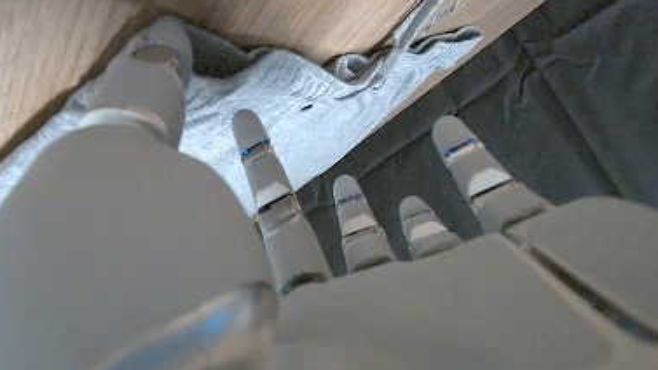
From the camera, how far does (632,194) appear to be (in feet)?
1.73

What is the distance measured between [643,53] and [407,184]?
313mm

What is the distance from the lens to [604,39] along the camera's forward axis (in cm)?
51.0

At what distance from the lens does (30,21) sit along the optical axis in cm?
11.2

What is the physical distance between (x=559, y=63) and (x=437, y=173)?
201 millimetres

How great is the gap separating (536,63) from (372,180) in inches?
11.15

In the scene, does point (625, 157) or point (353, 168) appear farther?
point (353, 168)

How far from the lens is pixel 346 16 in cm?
24.5

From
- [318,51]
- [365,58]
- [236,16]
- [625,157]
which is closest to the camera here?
[236,16]

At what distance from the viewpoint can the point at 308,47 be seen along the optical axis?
0.25 metres

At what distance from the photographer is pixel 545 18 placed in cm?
53.5

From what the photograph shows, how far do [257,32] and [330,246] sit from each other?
626 millimetres

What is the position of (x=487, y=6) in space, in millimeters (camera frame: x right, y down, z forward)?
(149, -160, 405)

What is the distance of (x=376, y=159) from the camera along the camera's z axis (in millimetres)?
698

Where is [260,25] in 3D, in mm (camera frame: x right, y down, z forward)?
(-36, -76, 195)

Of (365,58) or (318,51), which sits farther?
(365,58)

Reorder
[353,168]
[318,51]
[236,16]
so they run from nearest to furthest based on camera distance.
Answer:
[236,16]
[318,51]
[353,168]

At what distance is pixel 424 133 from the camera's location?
0.64 meters

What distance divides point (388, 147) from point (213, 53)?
52.3 centimetres

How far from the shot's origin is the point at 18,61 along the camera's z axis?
12.2cm

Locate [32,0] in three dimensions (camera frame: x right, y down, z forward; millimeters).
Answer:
(-93, -54, 107)

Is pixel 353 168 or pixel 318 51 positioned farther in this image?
pixel 353 168

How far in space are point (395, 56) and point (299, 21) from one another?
122mm
